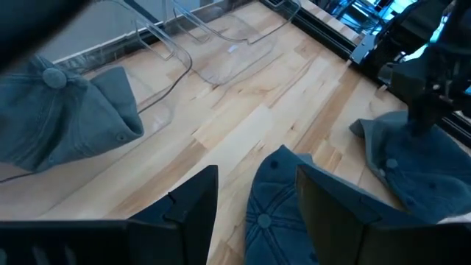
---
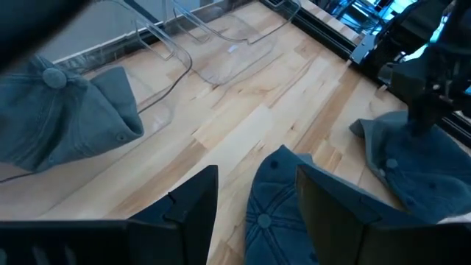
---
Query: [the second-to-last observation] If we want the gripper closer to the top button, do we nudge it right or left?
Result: left
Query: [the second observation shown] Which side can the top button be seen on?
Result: left
